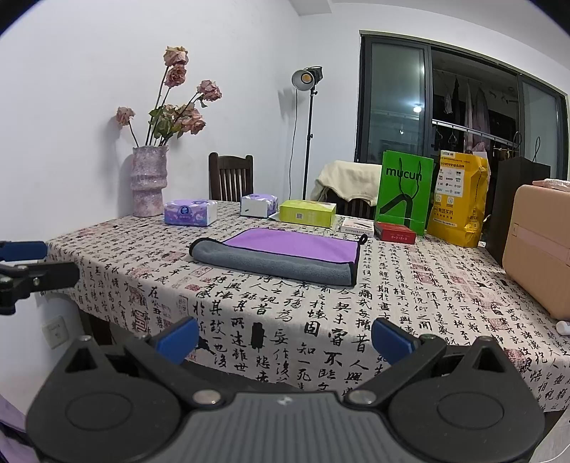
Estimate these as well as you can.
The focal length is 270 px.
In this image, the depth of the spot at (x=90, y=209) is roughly 0.68 m.
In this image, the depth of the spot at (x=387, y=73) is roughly 1.92 m.
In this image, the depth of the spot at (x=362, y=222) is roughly 0.84 m.
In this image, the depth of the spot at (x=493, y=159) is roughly 2.38 m.
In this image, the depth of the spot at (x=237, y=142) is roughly 1.49 m.
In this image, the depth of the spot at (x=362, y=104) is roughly 2.07 m.
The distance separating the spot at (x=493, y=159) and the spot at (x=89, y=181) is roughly 3.78 m.
